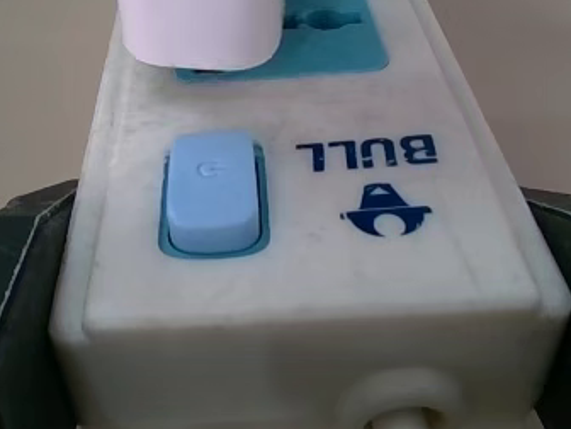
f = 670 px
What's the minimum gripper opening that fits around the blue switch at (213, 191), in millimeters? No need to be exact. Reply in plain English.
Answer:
Roughly 11 mm.
